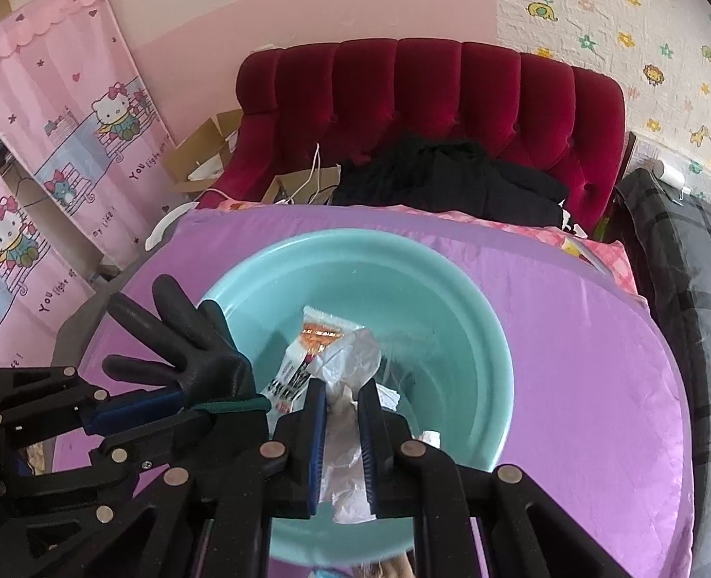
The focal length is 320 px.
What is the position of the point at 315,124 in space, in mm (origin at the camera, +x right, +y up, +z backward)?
(-120, 513, -887)

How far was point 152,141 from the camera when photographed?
1.092m

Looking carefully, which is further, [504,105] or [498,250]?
[504,105]

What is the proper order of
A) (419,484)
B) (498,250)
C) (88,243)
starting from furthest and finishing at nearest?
(88,243), (498,250), (419,484)

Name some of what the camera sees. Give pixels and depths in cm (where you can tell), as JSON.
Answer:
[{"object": "teal basin", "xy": [480, 319], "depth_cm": 22.7}, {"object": "checked bedding", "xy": [707, 283]}, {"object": "crumpled plastic bag", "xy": [348, 442], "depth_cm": 10.8}, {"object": "tufted headboard", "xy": [429, 99], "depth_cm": 76.1}, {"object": "snack packet", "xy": [312, 345]}, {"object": "round table", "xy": [605, 361], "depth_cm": 26.1}]

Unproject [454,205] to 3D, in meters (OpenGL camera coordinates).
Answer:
(0.230, 0.195, -0.696)

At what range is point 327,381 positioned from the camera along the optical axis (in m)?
0.115

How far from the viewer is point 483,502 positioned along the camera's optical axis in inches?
2.47

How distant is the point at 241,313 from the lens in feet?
0.939

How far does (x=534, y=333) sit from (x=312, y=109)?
2.898ft

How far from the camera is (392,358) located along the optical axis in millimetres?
305

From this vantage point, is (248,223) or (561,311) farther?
(248,223)

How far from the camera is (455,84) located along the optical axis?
0.717m

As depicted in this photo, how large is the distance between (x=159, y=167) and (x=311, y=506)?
1.543 metres

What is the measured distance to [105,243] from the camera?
953 mm

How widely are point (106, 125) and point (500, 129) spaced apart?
1.414m

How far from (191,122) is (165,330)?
1447mm

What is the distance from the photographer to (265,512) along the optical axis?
57 millimetres
